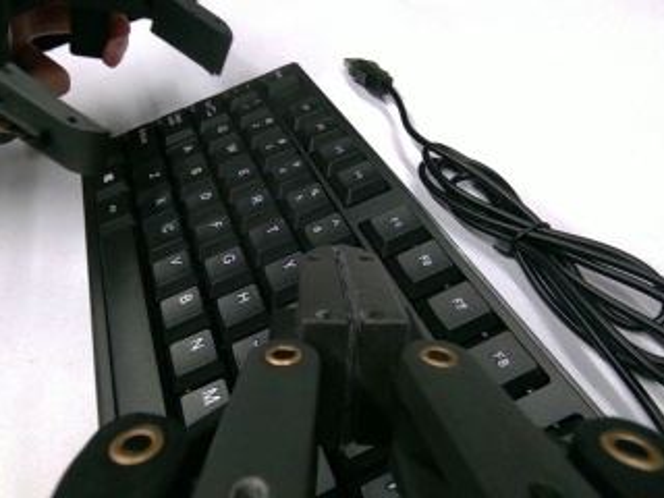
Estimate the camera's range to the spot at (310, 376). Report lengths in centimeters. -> 6.3
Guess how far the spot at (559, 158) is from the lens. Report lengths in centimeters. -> 20.3
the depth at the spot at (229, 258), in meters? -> 0.163
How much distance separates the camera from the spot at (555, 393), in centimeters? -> 12.1
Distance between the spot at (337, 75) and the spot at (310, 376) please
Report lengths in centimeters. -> 24.0
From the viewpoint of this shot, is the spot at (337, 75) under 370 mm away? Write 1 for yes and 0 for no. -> 1
